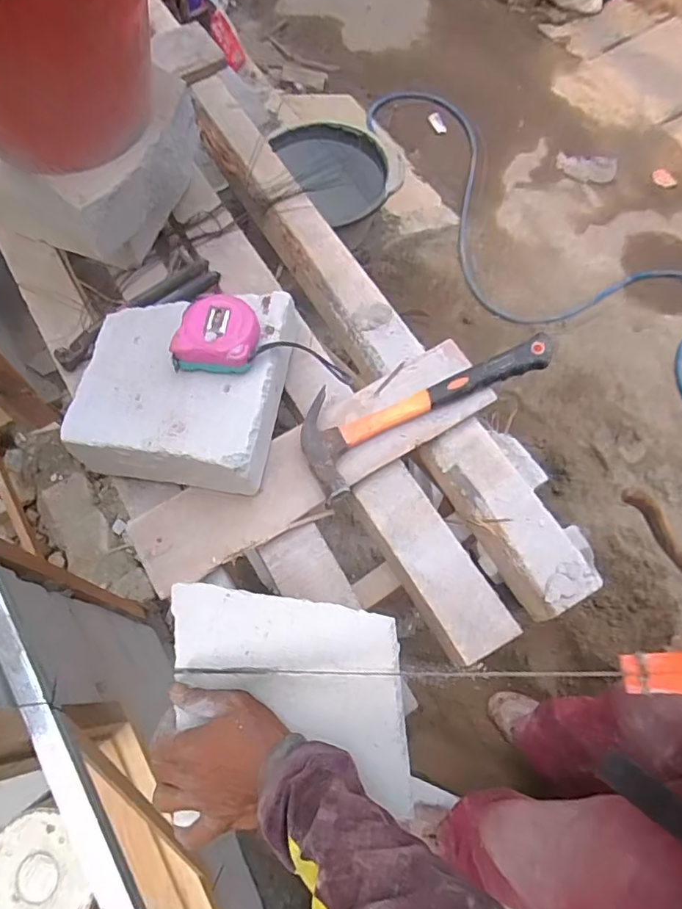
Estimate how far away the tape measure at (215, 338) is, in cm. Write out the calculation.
Edges: (172, 337), (261, 337)
Real size ~ 8.8 cm
Size in the image = 261 - 172 = 89 px
Focal length ~ 540 px
Depth = focal length * real size / size in the image = 540 * 8.8 / 89 = 53.4 cm
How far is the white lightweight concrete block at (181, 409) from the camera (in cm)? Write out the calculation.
Edges: (74, 394), (281, 393)
Real size ~ 22.1 cm
Size in the image = sqrt((281 - 74)**2 + (394 - 393)**2) = 207 px
Depth = focal length * real size / size in the image = 540 * 22.1 / 207 = 57.7 cm
